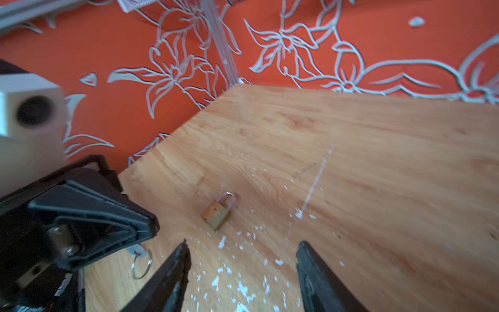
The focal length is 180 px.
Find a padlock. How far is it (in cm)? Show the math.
Location: (219, 212)
Edges: (213, 200), (229, 216)
Apparent size = √((229 - 213)² + (216 - 200)²) = 23 px
Real size ≈ 4.5 cm
Depth = focal length × real size / apparent size = 180 × 4.5 / 23 = 35.2 cm
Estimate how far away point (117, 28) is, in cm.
53.5
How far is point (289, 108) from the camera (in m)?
0.524
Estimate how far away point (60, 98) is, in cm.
12.4
